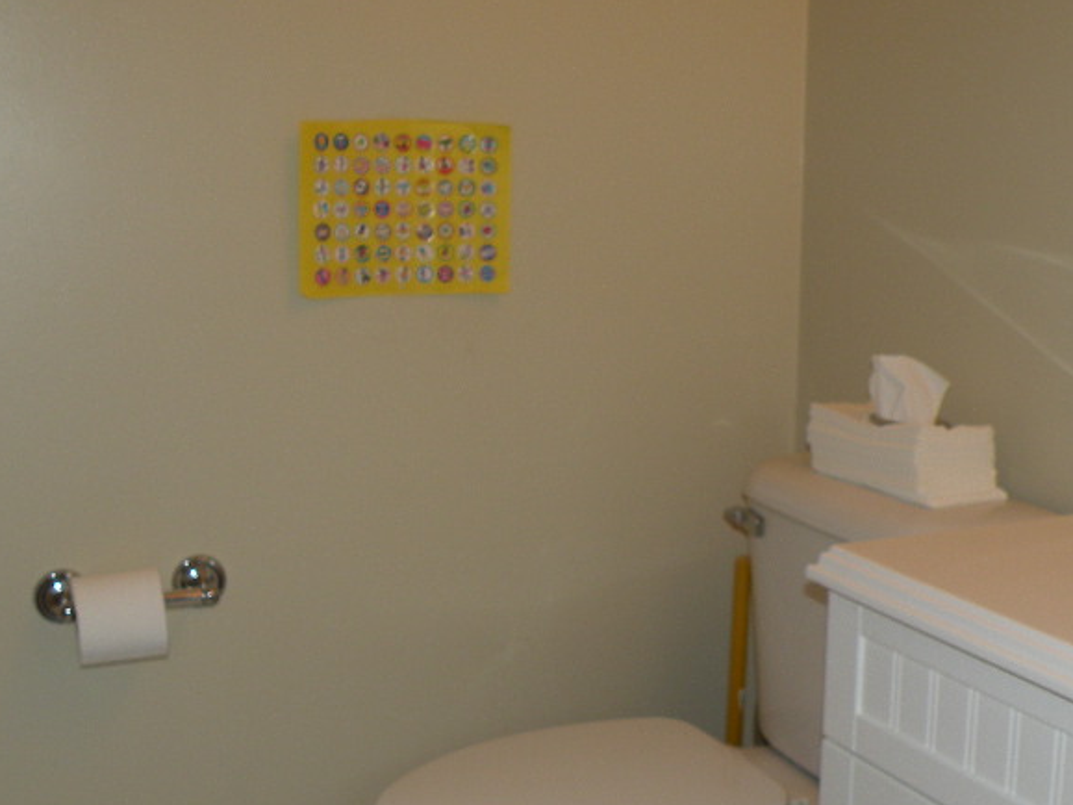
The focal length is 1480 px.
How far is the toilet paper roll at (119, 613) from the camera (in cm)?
181.6
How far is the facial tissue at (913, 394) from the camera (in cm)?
182.0
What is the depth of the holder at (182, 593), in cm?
184.3
